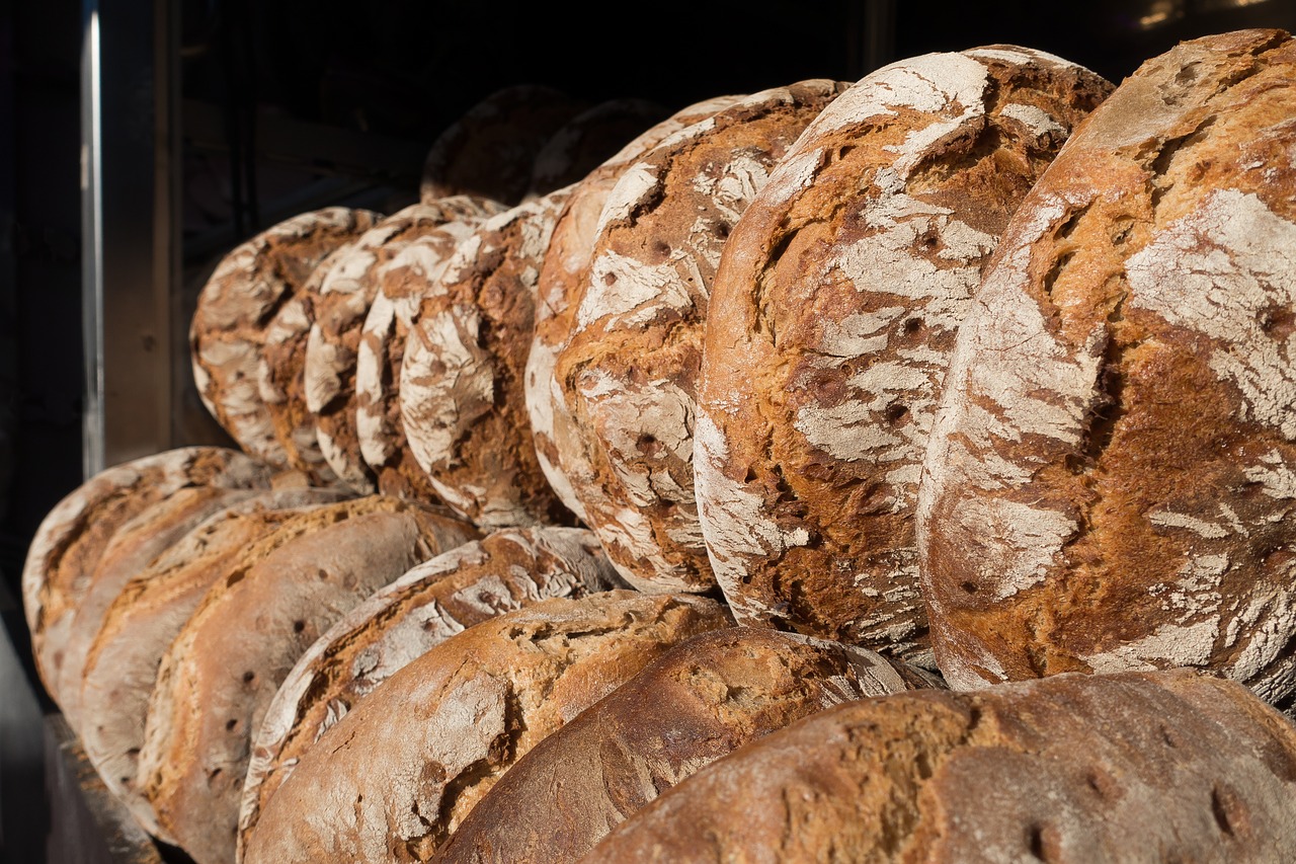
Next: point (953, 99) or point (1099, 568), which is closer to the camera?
point (1099, 568)

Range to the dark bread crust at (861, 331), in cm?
55.1 centimetres

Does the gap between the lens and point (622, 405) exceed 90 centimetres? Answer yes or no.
no

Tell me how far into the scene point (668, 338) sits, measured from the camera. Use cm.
66.0 centimetres

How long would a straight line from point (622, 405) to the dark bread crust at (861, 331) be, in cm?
15.9 centimetres

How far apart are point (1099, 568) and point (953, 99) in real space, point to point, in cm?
21.7 centimetres

